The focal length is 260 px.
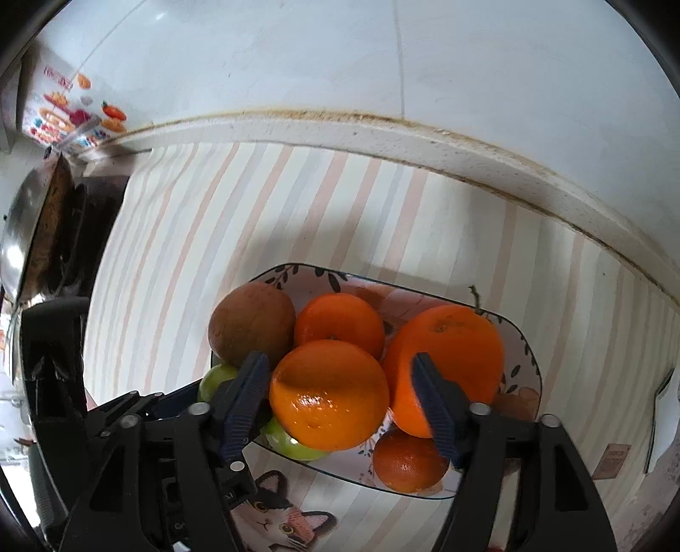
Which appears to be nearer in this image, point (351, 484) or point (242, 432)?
point (242, 432)

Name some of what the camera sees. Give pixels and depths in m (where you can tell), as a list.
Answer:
- colourful printed sticker (64,115)
- steel pan (26,238)
- bowl (527,353): 0.159 m
- brown apple (251,327): 0.166 m

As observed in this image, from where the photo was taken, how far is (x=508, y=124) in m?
0.14

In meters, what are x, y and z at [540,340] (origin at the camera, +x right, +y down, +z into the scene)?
(0.181, 0.046, 0.182)

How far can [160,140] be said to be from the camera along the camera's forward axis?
30.8 cm

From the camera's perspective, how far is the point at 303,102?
0.20m

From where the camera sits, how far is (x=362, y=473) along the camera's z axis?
0.17 meters

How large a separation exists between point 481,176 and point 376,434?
24.8 cm

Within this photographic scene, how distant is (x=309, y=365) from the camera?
125 millimetres

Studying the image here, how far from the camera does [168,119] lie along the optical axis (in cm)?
26.3

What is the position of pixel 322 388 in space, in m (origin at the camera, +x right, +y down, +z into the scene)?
(-0.007, 0.047, 0.119)

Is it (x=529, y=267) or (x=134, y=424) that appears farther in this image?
(x=529, y=267)

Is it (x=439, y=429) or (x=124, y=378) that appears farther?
(x=124, y=378)

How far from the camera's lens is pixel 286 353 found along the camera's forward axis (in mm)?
182

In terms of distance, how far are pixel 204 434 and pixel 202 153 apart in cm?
36.2

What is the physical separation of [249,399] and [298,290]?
131mm

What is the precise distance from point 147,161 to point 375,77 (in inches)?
16.33

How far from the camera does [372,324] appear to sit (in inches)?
6.64
